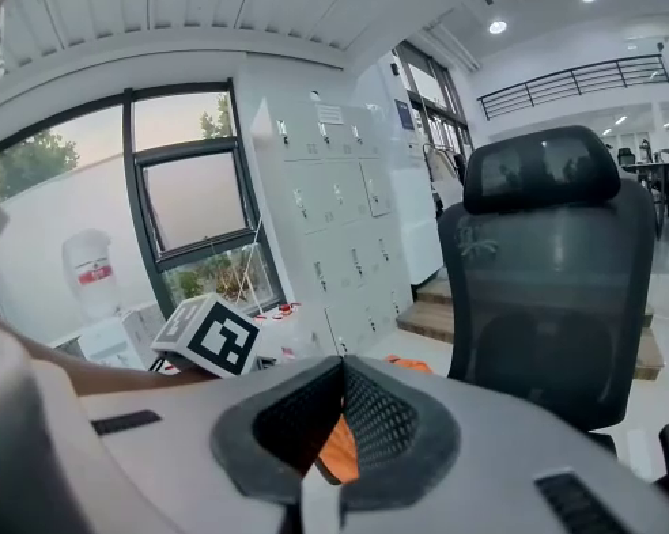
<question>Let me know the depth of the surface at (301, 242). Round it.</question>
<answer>118 cm</answer>
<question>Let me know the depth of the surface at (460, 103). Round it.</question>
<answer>343 cm</answer>
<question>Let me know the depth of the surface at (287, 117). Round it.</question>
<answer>108 cm</answer>
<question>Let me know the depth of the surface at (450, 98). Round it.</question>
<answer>340 cm</answer>
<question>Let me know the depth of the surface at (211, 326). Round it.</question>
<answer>17 cm</answer>
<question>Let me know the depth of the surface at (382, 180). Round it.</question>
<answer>151 cm</answer>
